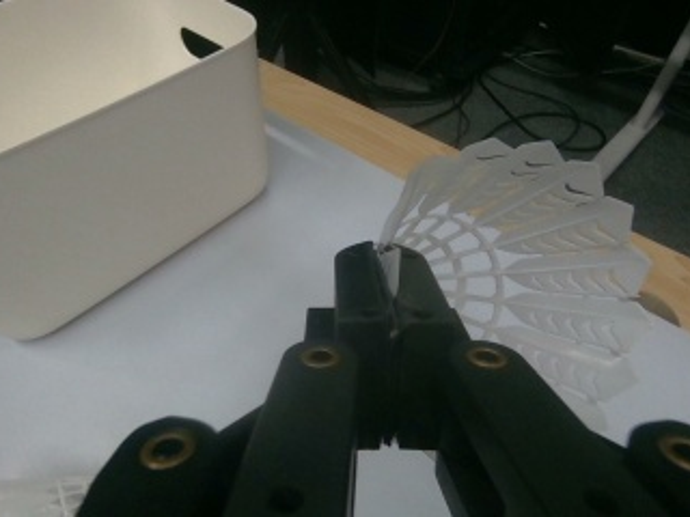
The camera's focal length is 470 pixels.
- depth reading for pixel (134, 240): 12.7in
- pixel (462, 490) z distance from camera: 2.7in
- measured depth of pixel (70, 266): 11.5in
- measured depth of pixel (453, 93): 67.3in
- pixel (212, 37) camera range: 14.5in
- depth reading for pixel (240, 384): 11.9in
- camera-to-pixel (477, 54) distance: 66.6in
